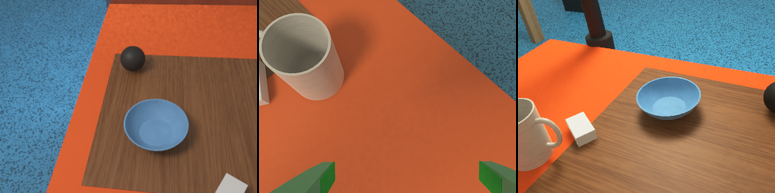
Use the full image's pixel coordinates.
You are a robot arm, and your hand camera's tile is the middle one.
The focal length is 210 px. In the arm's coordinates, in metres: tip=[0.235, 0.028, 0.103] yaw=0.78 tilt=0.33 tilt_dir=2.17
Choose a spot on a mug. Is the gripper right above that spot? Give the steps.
Mug: at (301, 53)
Spot straight below the gripper: (388, 163)
Error right in the image ≈ -0.139 m
Error up in the image ≈ 0.166 m
Image right, in the arm's axes = (cos(yaw), sin(yaw)) = (cos(0.78), sin(0.78)) = (0.711, 0.703)
Image up, in the arm's axes = (-sin(yaw), cos(yaw)) = (-0.703, 0.711)
Move = error right × image right + error up × image up = -0.139 × (0.711, 0.703) + 0.166 × (-0.703, 0.711) = (-0.216, 0.020) m
Target = tip + move = (0.235, 0.028) + (-0.216, 0.020) = (0.019, 0.048) m
Length of the move = √((-0.216)² + 0.020²) = 0.217 m
Lined up (within 0.02 m)? 0.217 ≥ 0.02, so no
